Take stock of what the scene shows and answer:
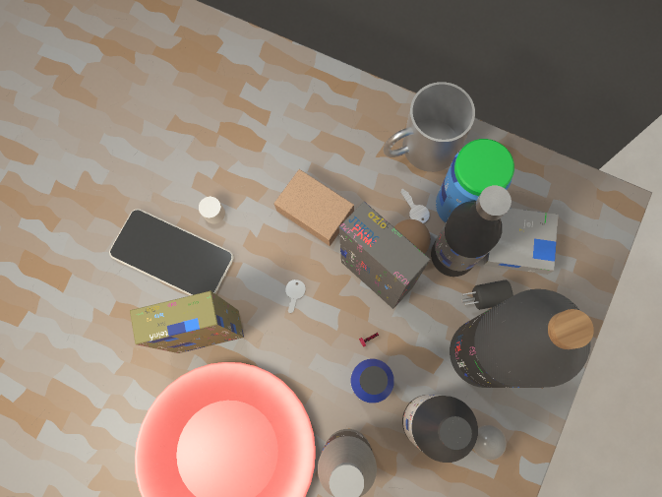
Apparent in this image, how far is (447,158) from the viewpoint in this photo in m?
0.768

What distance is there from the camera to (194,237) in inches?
31.01

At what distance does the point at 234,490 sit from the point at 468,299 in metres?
0.375

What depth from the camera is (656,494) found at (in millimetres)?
1333

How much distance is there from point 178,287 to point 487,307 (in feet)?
1.308

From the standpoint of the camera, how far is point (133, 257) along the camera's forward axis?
78.4 centimetres

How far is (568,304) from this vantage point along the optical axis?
506 millimetres

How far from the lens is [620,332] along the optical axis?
1.421 meters

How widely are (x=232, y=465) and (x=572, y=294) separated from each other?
1.593 feet

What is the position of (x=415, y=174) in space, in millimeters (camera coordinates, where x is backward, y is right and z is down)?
(-807, 116, -101)

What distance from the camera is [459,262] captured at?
27.14 inches

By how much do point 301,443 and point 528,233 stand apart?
0.390 metres

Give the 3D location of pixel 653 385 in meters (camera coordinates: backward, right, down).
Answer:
(-1.390, 0.774, 0.328)

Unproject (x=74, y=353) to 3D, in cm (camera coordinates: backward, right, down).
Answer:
(-76.5, -33.1, 13.6)

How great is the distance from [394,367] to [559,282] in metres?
0.244

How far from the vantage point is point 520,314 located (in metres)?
0.503

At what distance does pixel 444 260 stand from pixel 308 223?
0.178 m

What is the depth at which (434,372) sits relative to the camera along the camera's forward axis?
29.33 inches
